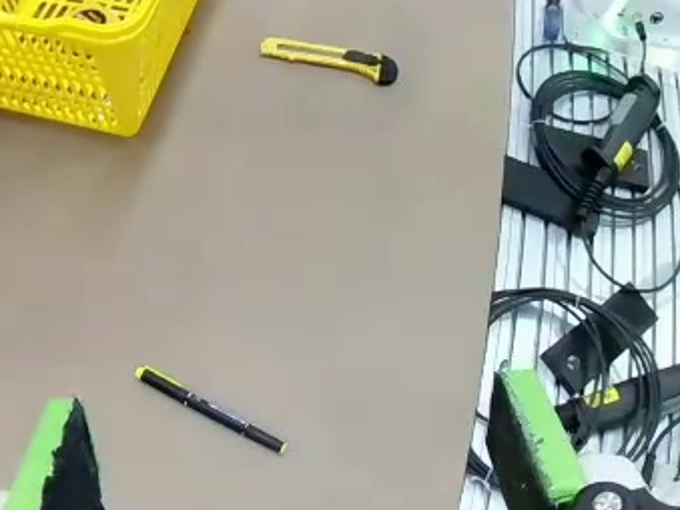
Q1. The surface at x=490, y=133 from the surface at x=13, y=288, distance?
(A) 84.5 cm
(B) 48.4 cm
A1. B

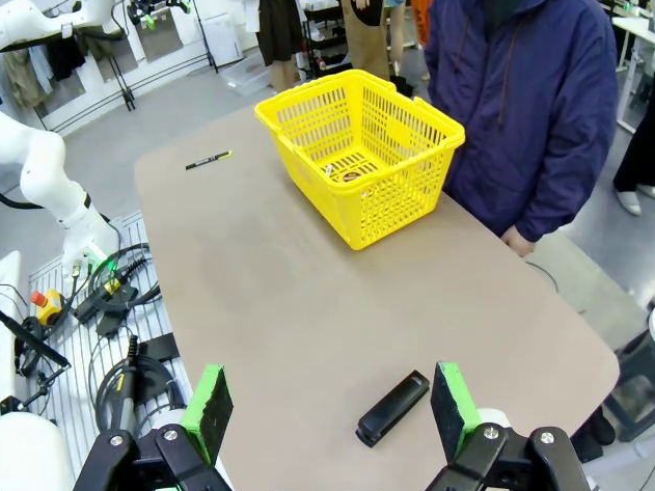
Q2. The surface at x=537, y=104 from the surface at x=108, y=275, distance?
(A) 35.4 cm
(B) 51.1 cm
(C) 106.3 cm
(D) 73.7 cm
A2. C

